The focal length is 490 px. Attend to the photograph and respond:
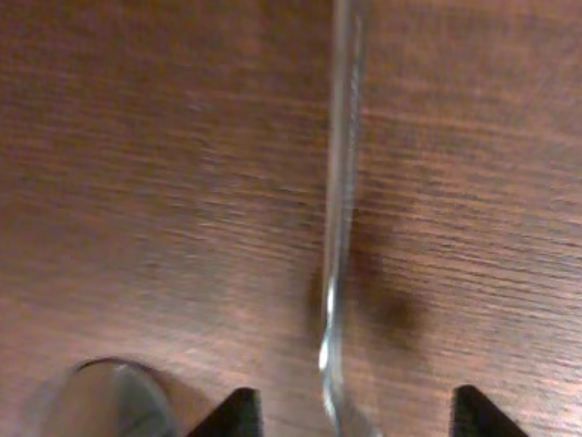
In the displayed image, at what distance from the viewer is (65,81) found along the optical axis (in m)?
0.110

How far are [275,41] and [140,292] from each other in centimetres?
6.4

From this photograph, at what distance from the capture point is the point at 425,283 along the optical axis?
0.334ft

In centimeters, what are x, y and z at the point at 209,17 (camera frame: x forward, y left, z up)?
(10.0, 1.6, 3.9)

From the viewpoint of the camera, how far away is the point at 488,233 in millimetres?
96

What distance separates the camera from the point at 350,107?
9.8cm

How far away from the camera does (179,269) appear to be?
0.374 feet

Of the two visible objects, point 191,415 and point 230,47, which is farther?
point 191,415

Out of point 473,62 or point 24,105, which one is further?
point 24,105

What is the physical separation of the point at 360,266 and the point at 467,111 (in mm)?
39

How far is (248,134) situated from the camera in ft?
0.340

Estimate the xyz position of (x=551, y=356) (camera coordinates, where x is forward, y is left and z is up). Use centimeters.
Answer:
(9.9, -5.7, -3.0)

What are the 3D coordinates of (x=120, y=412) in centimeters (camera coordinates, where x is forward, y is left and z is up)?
(12.7, 4.2, -4.9)

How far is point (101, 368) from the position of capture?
12.6cm

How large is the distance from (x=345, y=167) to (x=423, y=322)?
38mm

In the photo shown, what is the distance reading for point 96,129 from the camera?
0.364 ft

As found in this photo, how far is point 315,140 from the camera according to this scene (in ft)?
0.331

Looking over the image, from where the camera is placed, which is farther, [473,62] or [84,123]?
[84,123]

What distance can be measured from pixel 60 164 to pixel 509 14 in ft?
0.321

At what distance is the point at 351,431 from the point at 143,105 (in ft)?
0.287

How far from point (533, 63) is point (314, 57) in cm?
4.2
